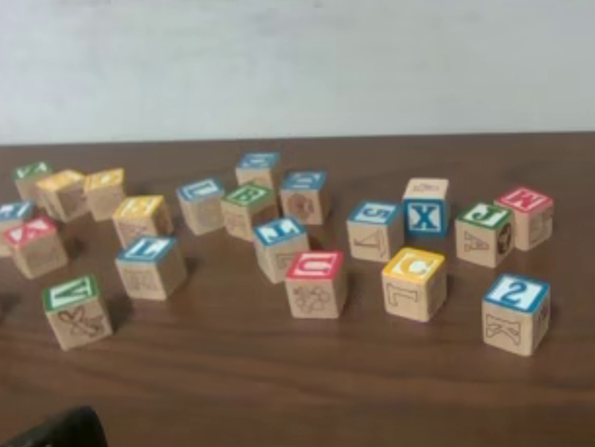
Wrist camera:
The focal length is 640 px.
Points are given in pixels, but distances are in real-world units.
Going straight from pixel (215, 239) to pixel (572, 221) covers 267 mm.
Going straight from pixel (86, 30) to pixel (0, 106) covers 145 mm.
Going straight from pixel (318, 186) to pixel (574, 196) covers 199 mm.
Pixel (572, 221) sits 436 mm from the camera.
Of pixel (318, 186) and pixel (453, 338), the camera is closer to pixel (453, 338).
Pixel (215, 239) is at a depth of 499 mm.
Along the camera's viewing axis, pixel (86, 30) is 660 mm out.
